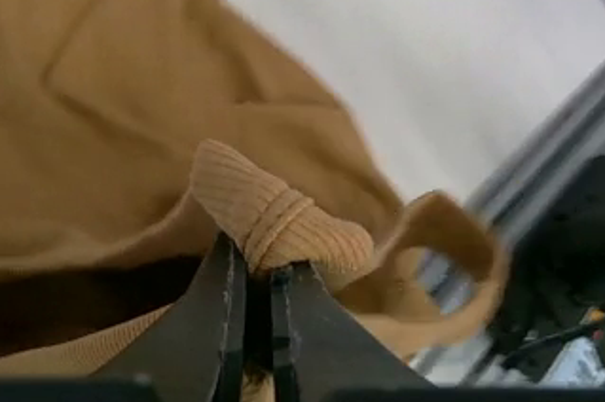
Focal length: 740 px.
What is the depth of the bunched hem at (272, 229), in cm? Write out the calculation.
Actual size: about 1.6 cm
Edges: (250, 266), (297, 190)
Size in pixels = sqrt((297 - 250)^2 + (266 - 190)^2) = 89 px
Depth = focal length * actual size / size in pixels = 740 * 1.6 / 89 = 13.3 cm
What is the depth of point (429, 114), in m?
0.50
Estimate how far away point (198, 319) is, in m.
0.10
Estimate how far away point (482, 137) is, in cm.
52.1
